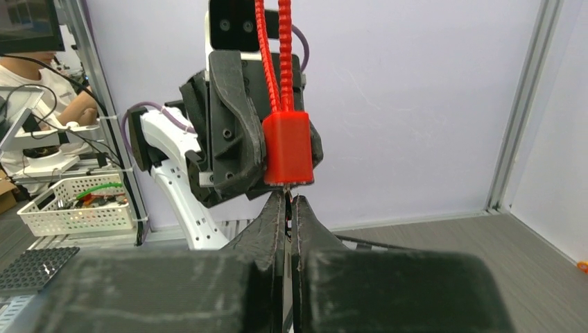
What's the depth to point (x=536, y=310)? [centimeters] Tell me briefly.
In camera coordinates, point (x=536, y=310) has a depth of 56 centimeters.
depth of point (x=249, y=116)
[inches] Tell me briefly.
From the lens, point (x=249, y=116) is about 6 inches away.
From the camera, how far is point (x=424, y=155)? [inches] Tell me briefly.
The depth of point (x=424, y=155) is 32 inches.
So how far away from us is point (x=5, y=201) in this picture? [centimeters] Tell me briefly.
The depth of point (x=5, y=201) is 255 centimeters.
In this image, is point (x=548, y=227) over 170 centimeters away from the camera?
no
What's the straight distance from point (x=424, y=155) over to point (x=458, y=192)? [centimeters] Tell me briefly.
The actual distance between point (x=424, y=155) and point (x=458, y=192) is close to 18 centimeters.
